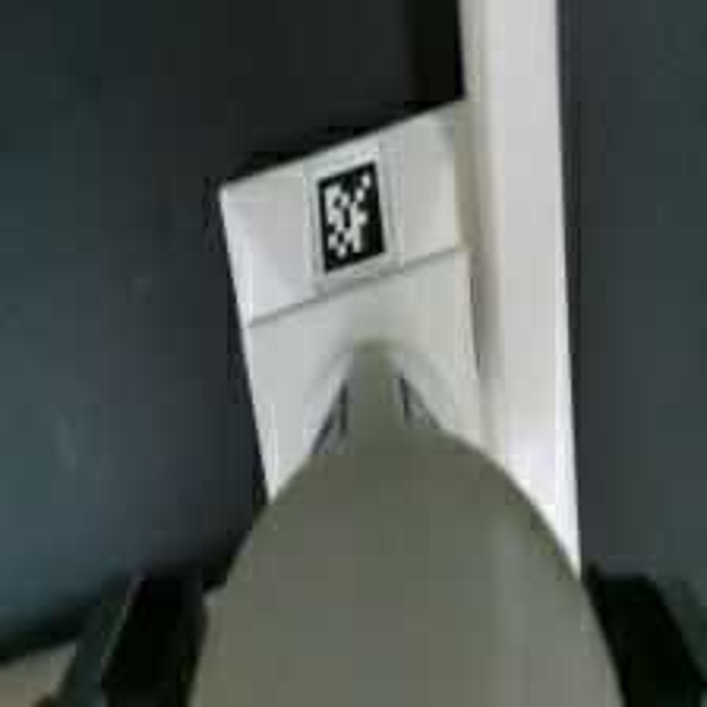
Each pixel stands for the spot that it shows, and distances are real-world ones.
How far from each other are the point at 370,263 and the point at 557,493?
0.08 metres

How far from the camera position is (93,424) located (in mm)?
191

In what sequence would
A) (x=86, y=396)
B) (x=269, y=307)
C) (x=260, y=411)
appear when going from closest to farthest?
(x=260, y=411) < (x=269, y=307) < (x=86, y=396)

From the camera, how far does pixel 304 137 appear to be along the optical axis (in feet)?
0.57

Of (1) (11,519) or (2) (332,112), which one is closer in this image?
(2) (332,112)

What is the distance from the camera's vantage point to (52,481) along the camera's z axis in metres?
0.20

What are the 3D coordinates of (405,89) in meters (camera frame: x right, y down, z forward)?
(0.016, -0.050, 0.173)

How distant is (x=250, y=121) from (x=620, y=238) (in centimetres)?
13.6

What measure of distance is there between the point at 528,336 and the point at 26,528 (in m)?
0.19

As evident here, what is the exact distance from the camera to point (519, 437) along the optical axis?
164 mm

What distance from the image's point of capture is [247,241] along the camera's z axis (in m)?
0.17

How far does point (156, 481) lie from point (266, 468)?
0.09 metres

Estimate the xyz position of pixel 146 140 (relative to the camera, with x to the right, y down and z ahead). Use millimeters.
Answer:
(-74, -41, 174)

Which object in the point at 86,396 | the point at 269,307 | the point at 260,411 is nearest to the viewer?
the point at 260,411

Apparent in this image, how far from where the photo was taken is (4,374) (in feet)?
0.61

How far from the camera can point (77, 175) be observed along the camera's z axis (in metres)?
0.17

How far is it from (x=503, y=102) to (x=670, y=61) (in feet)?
0.25

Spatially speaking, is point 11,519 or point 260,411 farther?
point 11,519

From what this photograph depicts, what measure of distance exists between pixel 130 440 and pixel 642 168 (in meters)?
0.20

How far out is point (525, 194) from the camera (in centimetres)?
15.0

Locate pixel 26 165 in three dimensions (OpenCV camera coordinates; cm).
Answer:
(-11.6, -3.6, 17.4)

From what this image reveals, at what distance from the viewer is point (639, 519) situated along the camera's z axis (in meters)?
0.20

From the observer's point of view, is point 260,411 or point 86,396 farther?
point 86,396
